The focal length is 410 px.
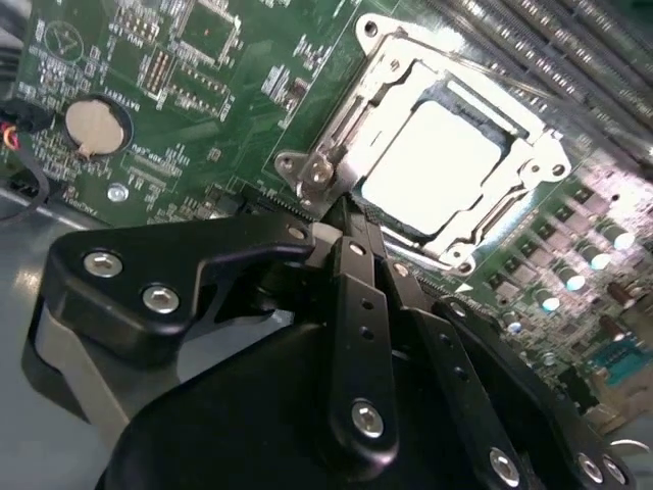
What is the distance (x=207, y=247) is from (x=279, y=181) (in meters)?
0.08

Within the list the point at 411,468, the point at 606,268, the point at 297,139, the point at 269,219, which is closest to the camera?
the point at 411,468

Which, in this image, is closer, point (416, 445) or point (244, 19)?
point (416, 445)

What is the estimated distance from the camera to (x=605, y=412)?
0.21 metres

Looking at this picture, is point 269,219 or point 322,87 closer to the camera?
point 269,219

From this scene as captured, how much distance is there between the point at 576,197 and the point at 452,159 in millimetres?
63

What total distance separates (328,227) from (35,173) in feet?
0.35

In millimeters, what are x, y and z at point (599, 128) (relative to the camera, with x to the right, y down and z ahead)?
(106, -44, 154)

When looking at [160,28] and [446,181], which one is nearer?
[160,28]

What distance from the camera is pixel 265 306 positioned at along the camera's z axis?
0.11 meters

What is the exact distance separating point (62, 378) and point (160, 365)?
0.02 m

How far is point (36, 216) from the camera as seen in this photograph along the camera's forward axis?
156mm

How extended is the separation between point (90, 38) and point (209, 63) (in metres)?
0.04

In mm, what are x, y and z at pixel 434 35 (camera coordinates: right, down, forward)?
(37, -70, 136)

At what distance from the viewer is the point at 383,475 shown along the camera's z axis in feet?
0.21

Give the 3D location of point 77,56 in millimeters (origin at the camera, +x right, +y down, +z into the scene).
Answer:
(-86, -64, 138)

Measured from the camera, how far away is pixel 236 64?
141mm

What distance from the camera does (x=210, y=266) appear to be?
0.288ft

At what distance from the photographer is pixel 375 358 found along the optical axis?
79 millimetres

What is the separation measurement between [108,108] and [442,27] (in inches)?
4.68

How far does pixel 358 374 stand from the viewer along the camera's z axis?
7.3 centimetres

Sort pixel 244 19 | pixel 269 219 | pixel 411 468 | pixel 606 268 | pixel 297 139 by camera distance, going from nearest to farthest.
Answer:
pixel 411 468, pixel 269 219, pixel 244 19, pixel 297 139, pixel 606 268

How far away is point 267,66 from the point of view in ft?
0.47
